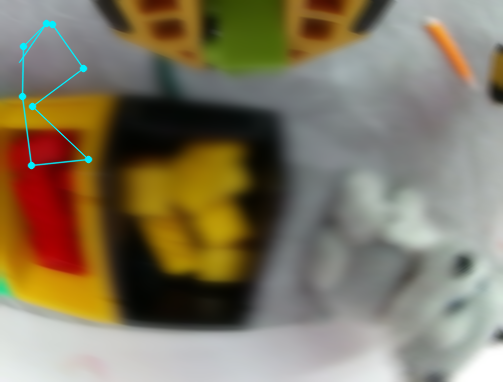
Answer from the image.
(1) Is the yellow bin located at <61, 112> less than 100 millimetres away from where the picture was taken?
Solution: nope
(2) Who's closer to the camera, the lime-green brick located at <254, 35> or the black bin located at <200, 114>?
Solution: the lime-green brick
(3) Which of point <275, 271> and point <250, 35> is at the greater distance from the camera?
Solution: point <275, 271>
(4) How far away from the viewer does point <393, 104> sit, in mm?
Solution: about 233 millimetres
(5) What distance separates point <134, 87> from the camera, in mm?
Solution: about 187 millimetres
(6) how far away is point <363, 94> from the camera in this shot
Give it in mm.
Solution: about 223 millimetres
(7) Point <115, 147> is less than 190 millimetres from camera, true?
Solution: yep
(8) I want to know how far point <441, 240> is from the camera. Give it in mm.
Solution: about 147 millimetres
